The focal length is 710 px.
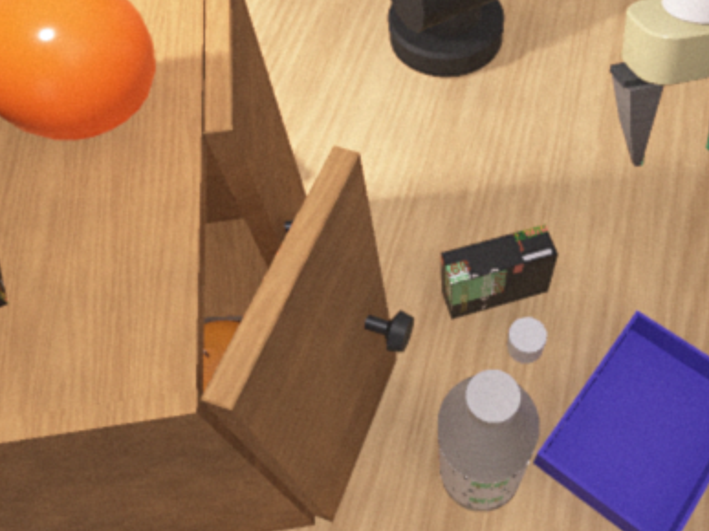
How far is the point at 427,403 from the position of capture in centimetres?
58.1

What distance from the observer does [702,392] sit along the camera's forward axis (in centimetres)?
55.2

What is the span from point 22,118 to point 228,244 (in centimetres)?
33.9

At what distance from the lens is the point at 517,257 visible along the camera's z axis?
1.816 ft

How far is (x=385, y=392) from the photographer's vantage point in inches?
23.23

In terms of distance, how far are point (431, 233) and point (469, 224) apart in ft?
0.12

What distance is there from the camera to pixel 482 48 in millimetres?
714

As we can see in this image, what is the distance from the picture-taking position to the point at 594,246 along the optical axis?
629 mm

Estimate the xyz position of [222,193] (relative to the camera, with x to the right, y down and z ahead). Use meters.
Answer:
(-0.112, -0.063, 0.637)

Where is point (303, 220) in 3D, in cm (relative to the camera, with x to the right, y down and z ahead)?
(-2.3, -2.1, 33.3)

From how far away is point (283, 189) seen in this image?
0.51 metres

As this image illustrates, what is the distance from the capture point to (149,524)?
0.47 m

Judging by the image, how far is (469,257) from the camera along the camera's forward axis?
559mm

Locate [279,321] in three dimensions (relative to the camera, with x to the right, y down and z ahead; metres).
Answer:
(-0.031, 0.024, 0.316)
